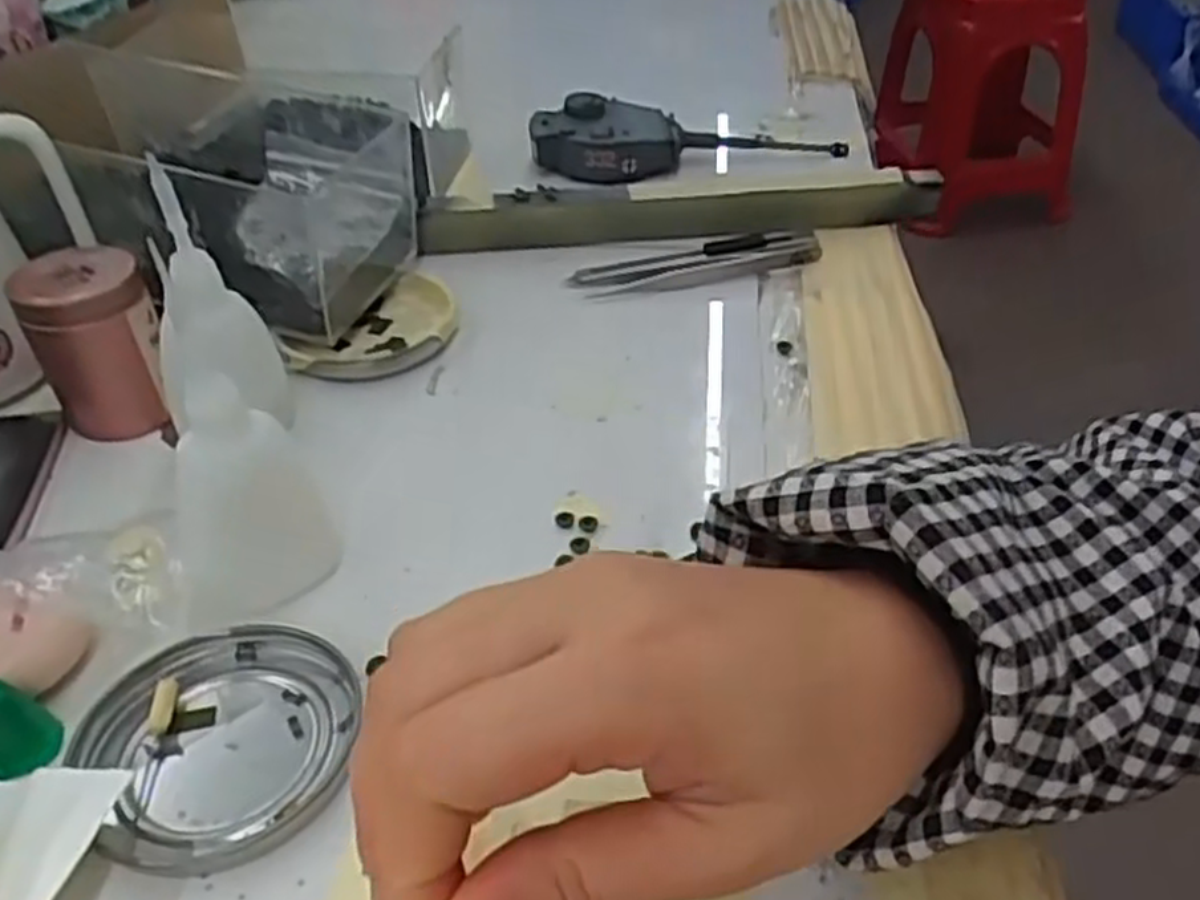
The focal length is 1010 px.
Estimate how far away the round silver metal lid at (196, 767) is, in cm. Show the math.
Endpoints: (65, 748), (352, 748)
Real size ≈ 8.4 cm
Size in the image = 352 - 65 = 287 px
Distance from the camera = focal length × real size / size in the image = 1010 × 8.4 / 287 = 29.6 cm
